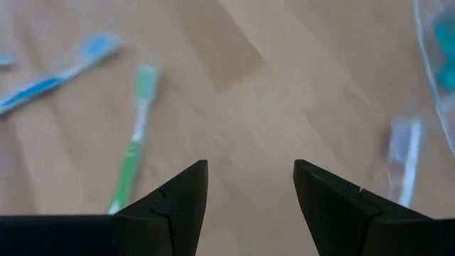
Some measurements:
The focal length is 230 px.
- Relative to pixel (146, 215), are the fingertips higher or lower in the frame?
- The fingertips are higher in the frame.
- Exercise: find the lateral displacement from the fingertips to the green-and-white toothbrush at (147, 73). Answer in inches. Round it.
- Should be 3 in to the left.
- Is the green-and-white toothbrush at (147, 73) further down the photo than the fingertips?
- No.
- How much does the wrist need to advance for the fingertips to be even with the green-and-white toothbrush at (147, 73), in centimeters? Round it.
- 12 cm along the approach axis.
